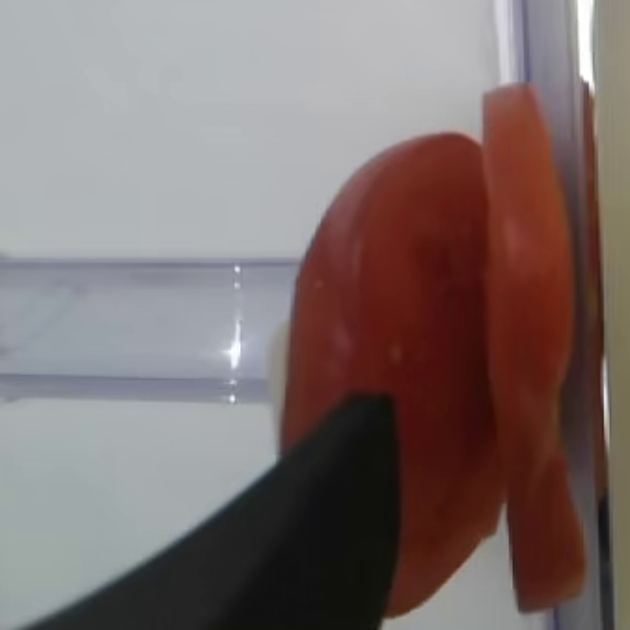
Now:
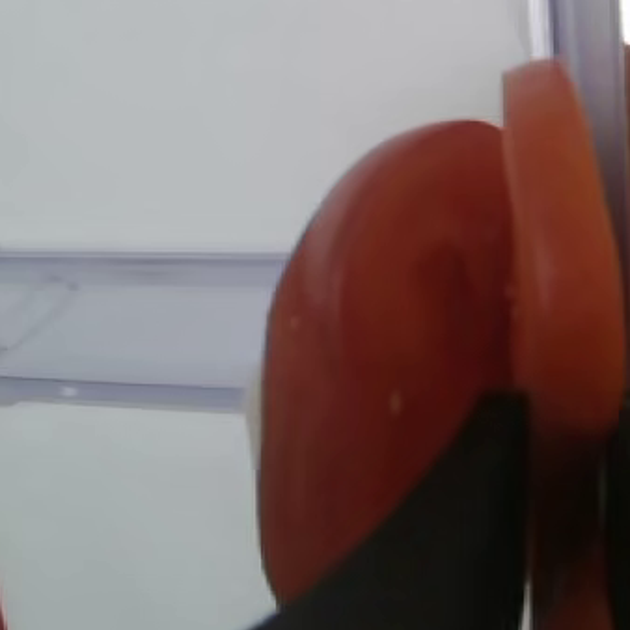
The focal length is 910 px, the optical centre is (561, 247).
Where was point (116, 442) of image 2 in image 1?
[112, 434]
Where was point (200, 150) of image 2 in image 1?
[207, 167]
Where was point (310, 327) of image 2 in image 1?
[335, 291]
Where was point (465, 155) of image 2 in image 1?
[455, 161]
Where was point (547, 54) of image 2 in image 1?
[514, 88]
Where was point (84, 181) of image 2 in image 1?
[97, 195]
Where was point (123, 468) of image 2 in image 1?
[118, 459]
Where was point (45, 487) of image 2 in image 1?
[40, 480]
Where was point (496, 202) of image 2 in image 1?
[479, 200]
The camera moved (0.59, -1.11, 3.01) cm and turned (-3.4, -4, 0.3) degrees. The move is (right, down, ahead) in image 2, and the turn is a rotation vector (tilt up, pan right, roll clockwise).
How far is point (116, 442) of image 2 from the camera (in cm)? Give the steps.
Same point in image 1: (112, 434)
Lens distortion: small
Corrected for the turn = (112, 434) rotated by (3.4, 4, -0.3) degrees = (193, 376)
Parallax in x = 193 - 116 = 77 px
Pixels from centre = 193 - 561 = -368 px
Depth = (focal length × move right - pixels from centre × move ahead) / parallax = (910 × 0.59 - (-368) × 3.01) / 77 = (536.9 - (-1107.68)) / 77 = 1644.58 / 77 = 21.4 cm
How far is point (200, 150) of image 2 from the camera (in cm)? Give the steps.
Same point in image 1: (207, 167)
Lens distortion: small
Corrected for the turn = (207, 167) rotated by (3.4, 4, -0.3) degrees = (276, 116)
Parallax in x = 276 - 200 = 76 px
Pixels from centre = 276 - 561 = -285 px
Depth = (focal length × move right - pixels from centre × move ahead) / parallax = (910 × 0.59 - (-285) × 3.01) / 76 = (536.9 - (-857.85)) / 76 = 1394.75 / 76 = 18.4 cm
